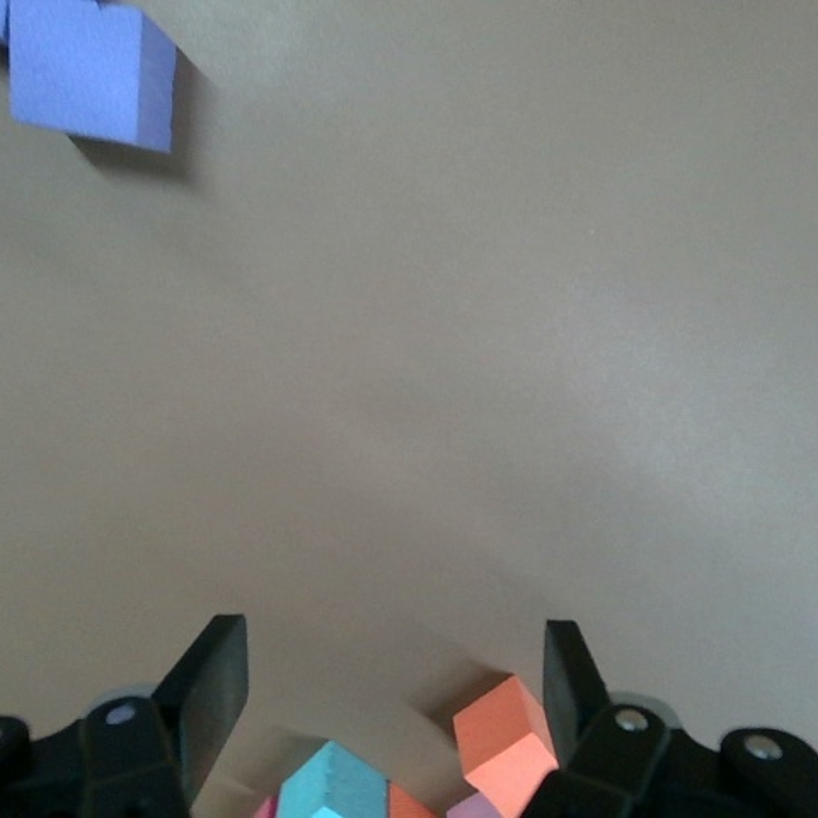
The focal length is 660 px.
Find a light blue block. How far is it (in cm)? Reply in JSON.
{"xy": [92, 63], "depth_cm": 31.2}
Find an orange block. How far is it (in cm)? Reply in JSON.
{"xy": [505, 742], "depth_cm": 45.3}
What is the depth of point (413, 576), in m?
0.470
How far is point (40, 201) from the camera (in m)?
0.381
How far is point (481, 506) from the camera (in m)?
0.459
